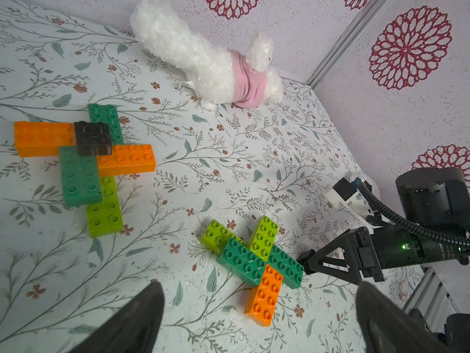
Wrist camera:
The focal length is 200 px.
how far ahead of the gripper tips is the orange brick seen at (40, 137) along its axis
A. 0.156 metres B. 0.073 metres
A
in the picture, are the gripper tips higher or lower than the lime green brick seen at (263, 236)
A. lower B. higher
A
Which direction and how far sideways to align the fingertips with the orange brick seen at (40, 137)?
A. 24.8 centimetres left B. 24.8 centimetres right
A
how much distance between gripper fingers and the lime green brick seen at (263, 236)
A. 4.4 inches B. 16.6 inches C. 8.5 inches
C
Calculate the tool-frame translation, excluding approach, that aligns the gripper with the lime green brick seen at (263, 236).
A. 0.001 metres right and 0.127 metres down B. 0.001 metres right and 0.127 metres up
A
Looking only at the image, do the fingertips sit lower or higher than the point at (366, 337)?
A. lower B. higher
B
